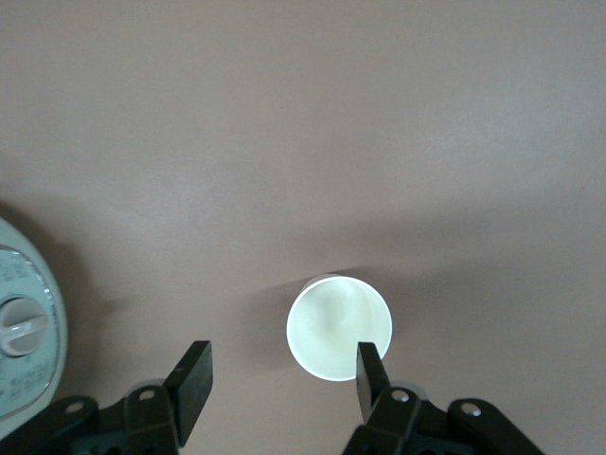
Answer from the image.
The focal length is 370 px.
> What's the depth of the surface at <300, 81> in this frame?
Depth: 34.0cm.
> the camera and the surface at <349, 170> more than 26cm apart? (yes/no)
yes
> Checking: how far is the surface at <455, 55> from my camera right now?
The surface at <455, 55> sits about 34.6cm away.
